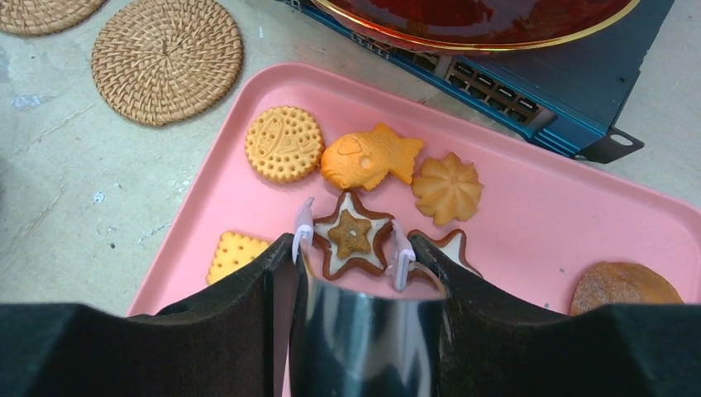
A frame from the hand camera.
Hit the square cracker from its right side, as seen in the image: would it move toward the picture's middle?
no

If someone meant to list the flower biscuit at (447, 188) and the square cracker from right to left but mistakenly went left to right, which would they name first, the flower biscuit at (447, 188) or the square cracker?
the square cracker

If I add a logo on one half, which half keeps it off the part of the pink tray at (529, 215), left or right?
left

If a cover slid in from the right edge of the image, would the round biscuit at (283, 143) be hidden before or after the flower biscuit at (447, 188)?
after

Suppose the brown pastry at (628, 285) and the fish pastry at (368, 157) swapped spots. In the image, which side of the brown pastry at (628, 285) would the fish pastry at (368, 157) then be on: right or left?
right

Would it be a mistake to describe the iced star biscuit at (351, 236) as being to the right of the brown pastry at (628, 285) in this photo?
yes

